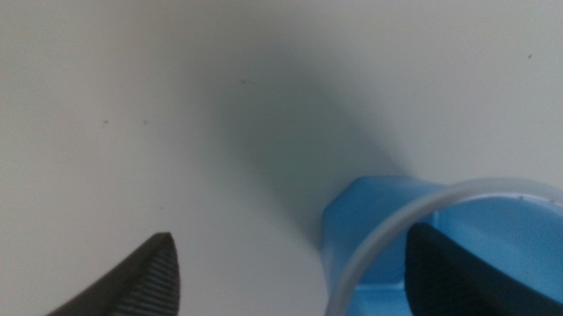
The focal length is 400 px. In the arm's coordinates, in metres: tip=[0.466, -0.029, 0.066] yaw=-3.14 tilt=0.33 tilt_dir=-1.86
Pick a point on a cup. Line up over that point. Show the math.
Cup: at (369, 219)
Spot straight below the gripper: (284, 222)
Offset right in the image ≈ 0.032 m
Offset up in the image ≈ 0.002 m
Image right, in the arm's axes = (cos(yaw), sin(yaw)) = (cos(-3.14), sin(-3.14)) = (-1.000, -0.002)
Image up, in the arm's axes = (-sin(yaw), cos(yaw)) = (0.002, -1.000)
Move = offset right × image right + offset up × image up = 0.032 × (-1.000, -0.002) + 0.002 × (0.002, -1.000) = (-0.032, -0.002) m
Goal = tip + move = (0.466, -0.029) + (-0.032, -0.002) = (0.434, -0.031) m
Length of the move = √((-0.032)² + (-0.002)²) = 0.032 m
Already lined up (within 0.02 m)? 0.032 ≥ 0.02, so no
